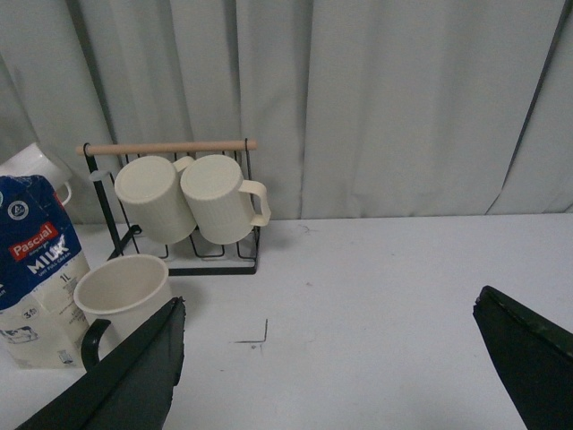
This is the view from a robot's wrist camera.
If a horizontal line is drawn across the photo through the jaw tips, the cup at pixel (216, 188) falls above it.
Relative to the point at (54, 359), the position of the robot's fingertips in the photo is higher.
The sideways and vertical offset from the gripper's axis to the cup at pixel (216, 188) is 9.1 cm to the left and 10.8 cm down.
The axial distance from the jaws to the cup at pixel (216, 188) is 30.2 cm.
